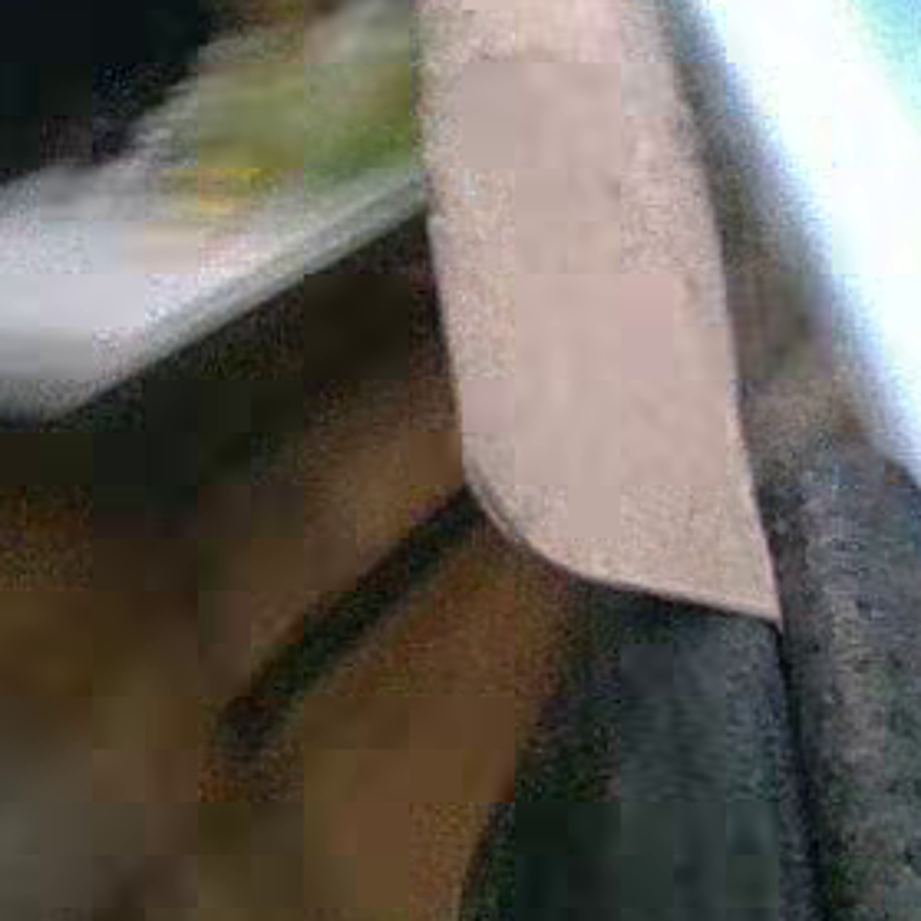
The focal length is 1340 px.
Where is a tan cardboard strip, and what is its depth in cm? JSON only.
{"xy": [556, 236], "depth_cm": 9.3}
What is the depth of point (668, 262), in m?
0.092
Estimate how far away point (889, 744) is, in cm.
6.7
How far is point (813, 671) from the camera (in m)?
0.072
